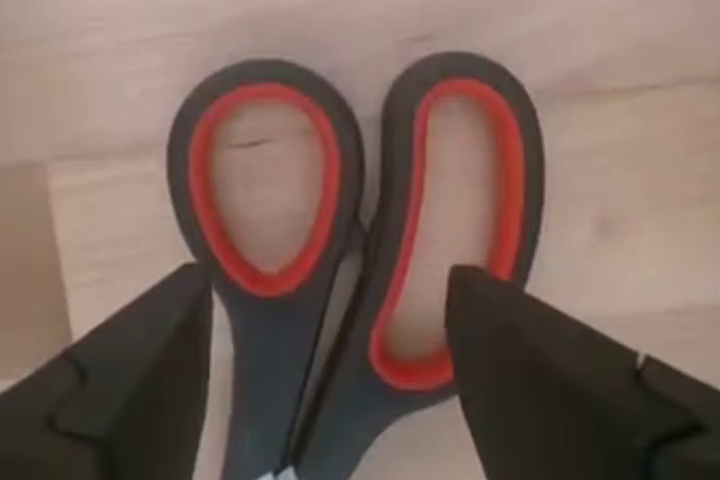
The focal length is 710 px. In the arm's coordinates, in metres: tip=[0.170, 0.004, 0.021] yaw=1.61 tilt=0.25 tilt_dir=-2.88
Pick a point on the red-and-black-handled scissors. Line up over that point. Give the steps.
Red-and-black-handled scissors: at (348, 223)
Where the gripper would land: (341, 248)
Offset right in the image: about 0.001 m
Offset up in the image: about 0.005 m
Image right, in the arm's axes = (cos(yaw), sin(yaw)) = (cos(1.61), sin(1.61)) = (-0.039, 0.999)
Image up, in the arm's axes = (-sin(yaw), cos(yaw)) = (-0.999, -0.039)
Move = offset right * image right + offset up * image up = 0.001 * (-0.039, 0.999) + 0.005 * (-0.999, -0.039) = (-0.005, 0.001) m
Goal = tip + move = (0.170, 0.004) + (-0.005, 0.001) = (0.165, 0.005) m
Length of the move = sqrt((-0.005)^2 + 0.001^2) = 0.005 m
Already lined up (within 0.02 m)? 0.005 < 0.02, so yes
